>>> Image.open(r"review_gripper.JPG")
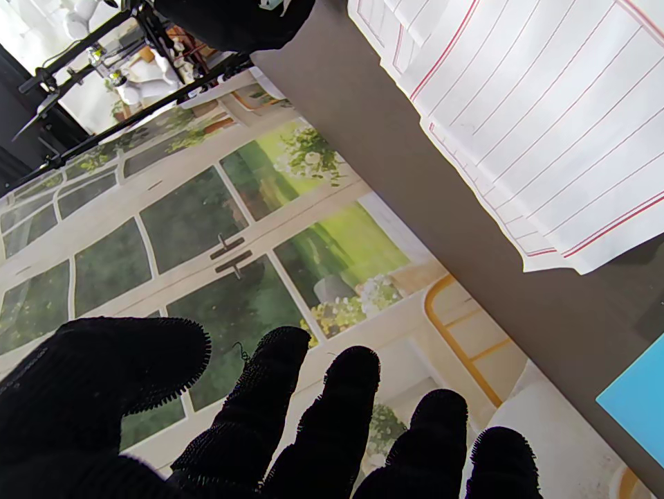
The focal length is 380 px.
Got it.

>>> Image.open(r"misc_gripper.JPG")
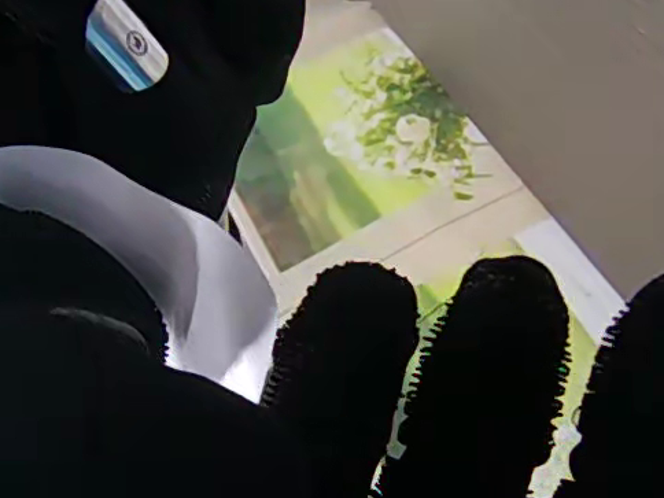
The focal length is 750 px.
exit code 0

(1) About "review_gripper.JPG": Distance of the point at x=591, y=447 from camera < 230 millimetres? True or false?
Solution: false
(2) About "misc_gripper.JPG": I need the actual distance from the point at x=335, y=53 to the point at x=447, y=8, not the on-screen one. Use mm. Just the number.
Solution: 227
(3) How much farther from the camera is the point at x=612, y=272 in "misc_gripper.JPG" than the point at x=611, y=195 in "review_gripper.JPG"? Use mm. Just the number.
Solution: 292
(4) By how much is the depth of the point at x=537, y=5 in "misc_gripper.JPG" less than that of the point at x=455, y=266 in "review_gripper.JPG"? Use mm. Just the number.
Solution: 118
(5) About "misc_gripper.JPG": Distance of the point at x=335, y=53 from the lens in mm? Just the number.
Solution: 788
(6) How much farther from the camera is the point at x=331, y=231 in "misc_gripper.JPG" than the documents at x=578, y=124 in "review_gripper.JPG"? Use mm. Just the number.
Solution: 397
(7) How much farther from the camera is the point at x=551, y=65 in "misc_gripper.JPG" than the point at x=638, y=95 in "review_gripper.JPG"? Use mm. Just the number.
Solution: 251
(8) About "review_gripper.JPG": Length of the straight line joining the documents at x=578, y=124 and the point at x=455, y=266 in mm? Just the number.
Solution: 331
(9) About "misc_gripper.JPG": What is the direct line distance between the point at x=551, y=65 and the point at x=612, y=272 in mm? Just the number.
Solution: 160
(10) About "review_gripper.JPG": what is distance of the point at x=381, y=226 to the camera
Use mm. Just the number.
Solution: 638
